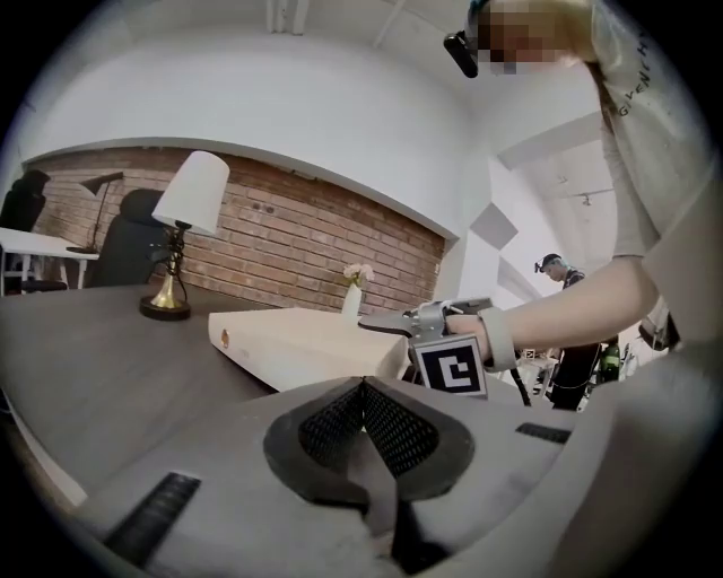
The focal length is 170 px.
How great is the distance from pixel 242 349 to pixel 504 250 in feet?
5.520

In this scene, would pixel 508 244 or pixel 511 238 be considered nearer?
pixel 511 238

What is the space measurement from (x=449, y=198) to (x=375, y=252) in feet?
2.054

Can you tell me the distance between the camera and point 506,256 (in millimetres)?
1169

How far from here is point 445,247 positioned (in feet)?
3.623

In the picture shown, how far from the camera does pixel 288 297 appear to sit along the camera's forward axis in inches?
30.86

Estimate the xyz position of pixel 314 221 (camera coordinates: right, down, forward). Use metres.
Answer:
(-0.247, -0.344, 0.811)

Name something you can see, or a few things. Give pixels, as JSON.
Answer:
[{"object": "box", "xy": [305, 339]}]

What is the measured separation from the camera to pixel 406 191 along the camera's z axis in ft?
2.769

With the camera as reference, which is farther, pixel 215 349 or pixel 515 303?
pixel 515 303

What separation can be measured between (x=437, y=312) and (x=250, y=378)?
0.276 metres

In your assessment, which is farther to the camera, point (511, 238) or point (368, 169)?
point (511, 238)

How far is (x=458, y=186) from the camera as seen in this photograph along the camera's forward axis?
1003 millimetres

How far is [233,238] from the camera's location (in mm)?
674

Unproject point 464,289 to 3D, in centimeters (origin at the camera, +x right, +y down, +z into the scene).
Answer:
(61.7, -0.1, 95.2)

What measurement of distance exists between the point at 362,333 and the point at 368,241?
76.9cm

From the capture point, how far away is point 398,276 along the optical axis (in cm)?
100.3

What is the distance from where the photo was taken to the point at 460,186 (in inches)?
39.81
